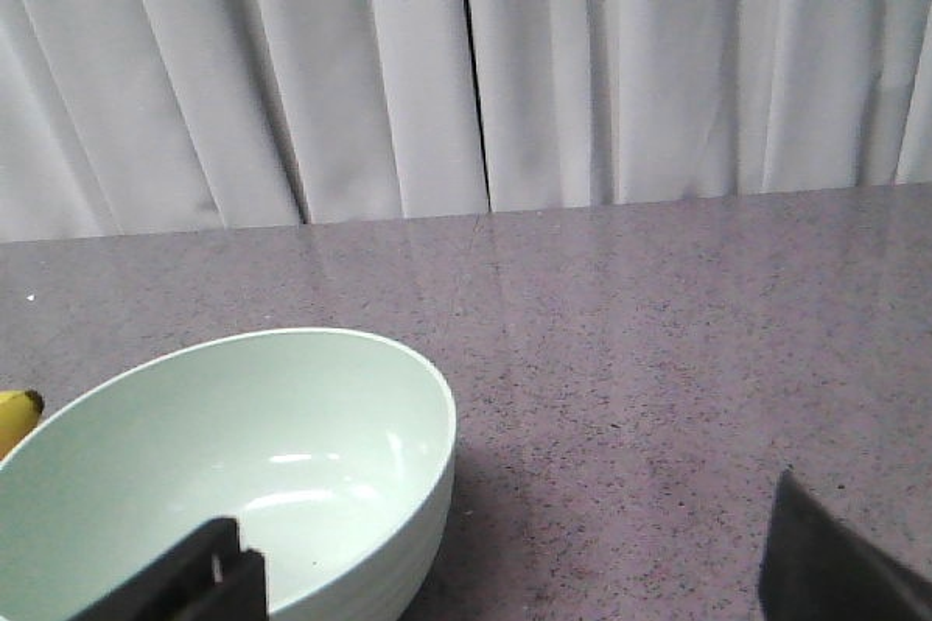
Is the banana found on the right side of the jaws from the camera's view? (Y/N)
N
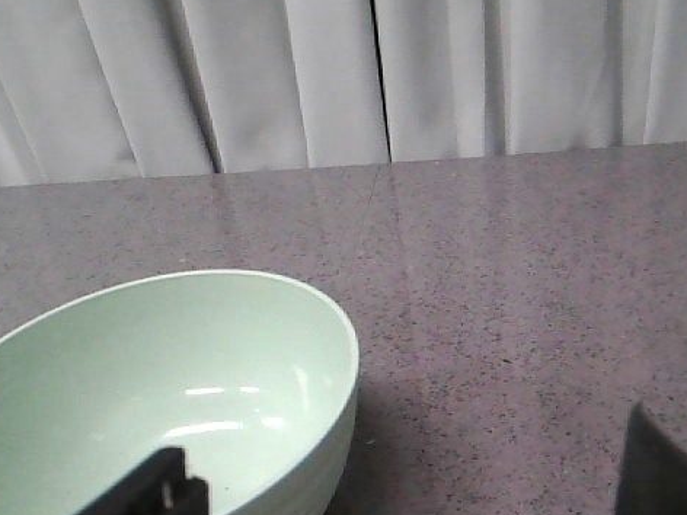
Is the bowl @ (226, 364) found on the right side of the jaws from the camera's view? (Y/N)
N
